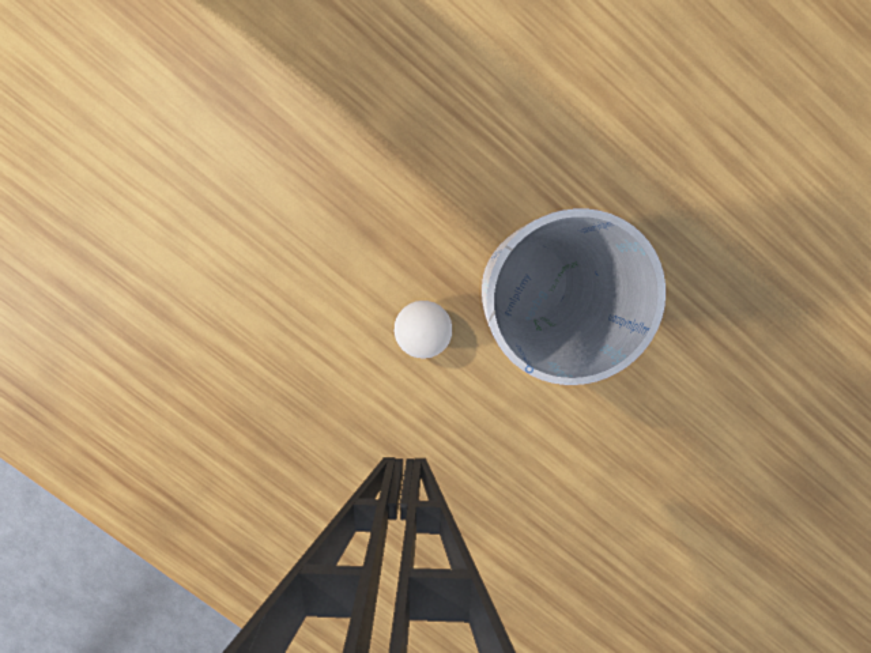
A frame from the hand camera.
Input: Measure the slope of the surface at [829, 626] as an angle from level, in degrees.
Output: About 0°.
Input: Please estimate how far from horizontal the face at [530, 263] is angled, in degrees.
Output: About 0°.
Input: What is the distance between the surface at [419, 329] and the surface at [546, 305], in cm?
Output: About 10 centimeters.
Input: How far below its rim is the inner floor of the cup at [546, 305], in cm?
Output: About 12 centimeters.
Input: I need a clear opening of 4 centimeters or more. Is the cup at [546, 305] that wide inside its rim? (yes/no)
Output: Yes.
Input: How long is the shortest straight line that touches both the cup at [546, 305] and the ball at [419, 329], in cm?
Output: About 3 centimeters.
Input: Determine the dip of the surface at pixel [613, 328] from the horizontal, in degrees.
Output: About 88°.
